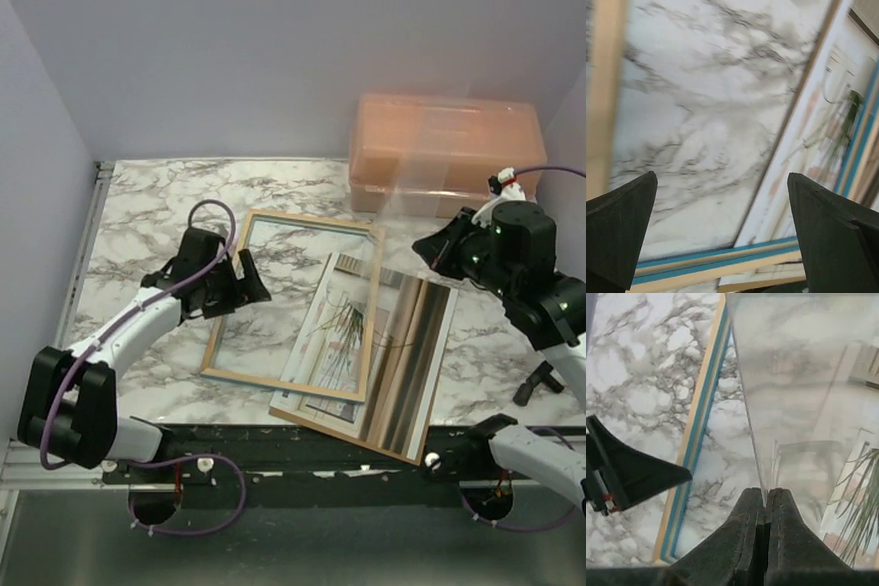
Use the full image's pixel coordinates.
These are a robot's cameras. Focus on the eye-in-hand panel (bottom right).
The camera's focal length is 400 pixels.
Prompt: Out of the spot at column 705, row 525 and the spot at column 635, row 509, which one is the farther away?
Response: the spot at column 635, row 509

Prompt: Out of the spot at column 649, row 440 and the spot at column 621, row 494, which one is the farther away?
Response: the spot at column 649, row 440

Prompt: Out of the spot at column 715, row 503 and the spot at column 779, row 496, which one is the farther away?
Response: the spot at column 715, row 503

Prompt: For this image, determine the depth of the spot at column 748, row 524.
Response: approx. 104 mm

